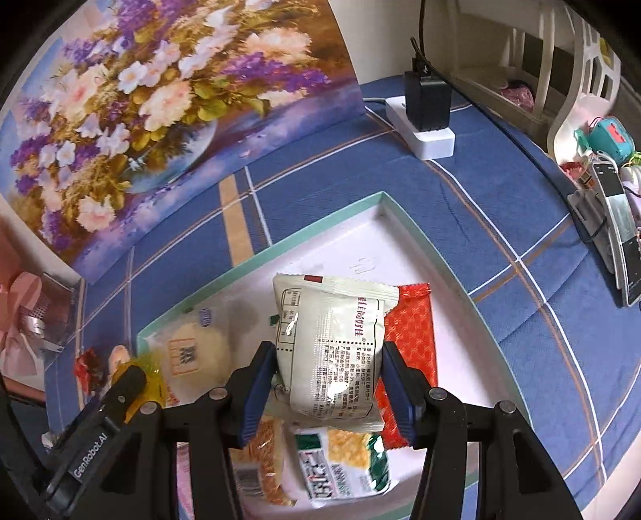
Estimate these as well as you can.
### Depth to the spot at column 189, row 151, please. Reply in plain English.
That's 25.9cm.

### Taking depth into account, what's the distance between the spot at column 373, row 470 and the spot at column 535, row 255? Reply in plain English.
Somewhere around 22.5cm.

### What distance separates the spot at column 535, row 255 from the camera? Reply in plain English.
Close to 16.7cm.

### Of the spot at column 400, row 455 and the spot at column 384, row 357, which lies nearer to the camera? Reply in plain English.
Looks like the spot at column 384, row 357.

### Depth check: is the spot at column 408, row 484 in front of the spot at column 265, row 73 from the camera's point of view? Write 1 for yes and 0 for no.
1

### Say the depth of the spot at column 373, row 470. Reply in plain English.
The camera is 11.7cm from the spot at column 373, row 470.

